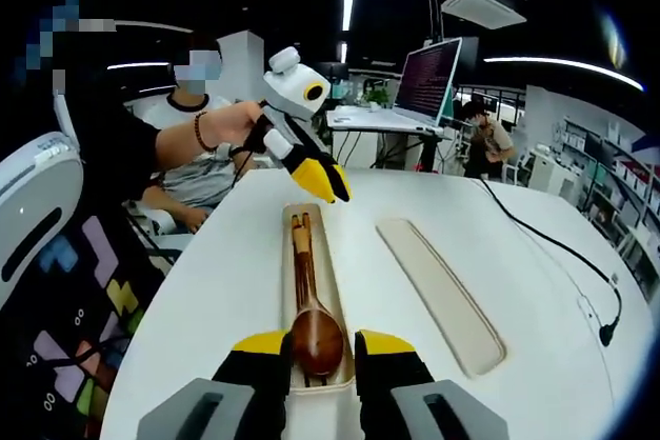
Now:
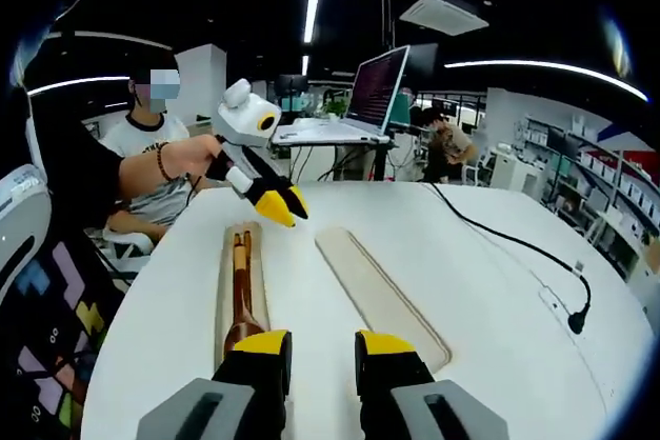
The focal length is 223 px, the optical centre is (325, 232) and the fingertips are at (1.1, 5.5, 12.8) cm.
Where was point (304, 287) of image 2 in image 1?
[371, 274]
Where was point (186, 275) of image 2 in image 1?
[239, 255]
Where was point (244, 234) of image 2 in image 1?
[303, 215]
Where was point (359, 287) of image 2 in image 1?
[423, 278]
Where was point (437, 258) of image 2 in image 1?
[491, 254]
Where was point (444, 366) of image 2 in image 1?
[499, 363]
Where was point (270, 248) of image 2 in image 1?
[331, 232]
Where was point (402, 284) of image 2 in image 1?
[461, 277]
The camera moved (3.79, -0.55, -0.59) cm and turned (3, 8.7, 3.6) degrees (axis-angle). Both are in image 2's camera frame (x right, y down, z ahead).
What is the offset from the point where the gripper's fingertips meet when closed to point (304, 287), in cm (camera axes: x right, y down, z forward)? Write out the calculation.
Match in image 1: (371, 274)
Lens distortion: small
Without the rotation = (371, 274) rotated by (-3, -8.7, -3.6) degrees = (340, 283)
Parallax in x = 340 − 304 = 36 px
Pixels from centre = 340 − 325 = 15 px
Depth = (focal length × move right − pixels from centre × move ahead) / parallax = (223 × 3.79 − 15 × (-0.59)) / 36 = (845.17 − (-8.85)) / 36 = 854.02 / 36 = 23.7 cm
Right of the camera ≈ -2.2 cm
Down from the camera ≈ 6.1 cm
Offset = (right, down, depth) − fingertips = (-2.2, 6.1, 23.7) − (1.1, 5.5, 12.8) = (-3.3, 0.6, 10.9) cm
Between the fingers? no
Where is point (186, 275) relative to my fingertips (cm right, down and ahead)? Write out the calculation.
Match in image 1: (239, 255)
Lens distortion: too large to triangulate
Estimated depth ≈ 23.9 cm
Right of the camera ≈ -17.5 cm
Down from the camera ≈ 5.5 cm
Offset = (right, down, depth) − fingertips = (-17.5, 5.5, 23.9) − (1.1, 5.5, 12.8) = (-18.6, 0.0, 11.1) cm
Between the fingers? no
